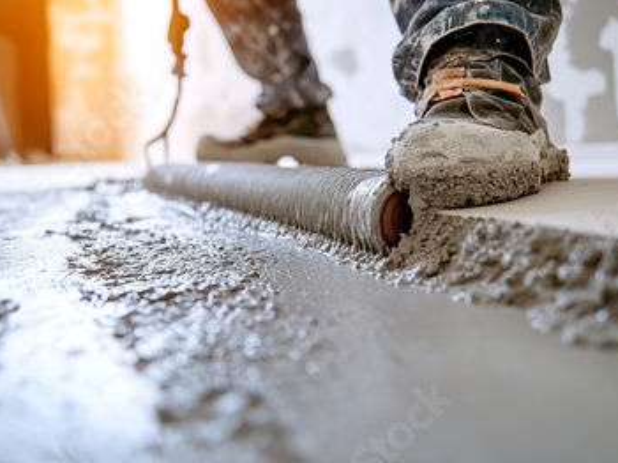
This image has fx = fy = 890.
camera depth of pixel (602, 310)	0.534 meters
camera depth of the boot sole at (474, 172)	0.699 meters
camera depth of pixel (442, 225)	0.682 meters
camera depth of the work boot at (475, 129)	0.708 meters
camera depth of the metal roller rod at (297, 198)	0.873 meters
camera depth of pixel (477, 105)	0.755 meters
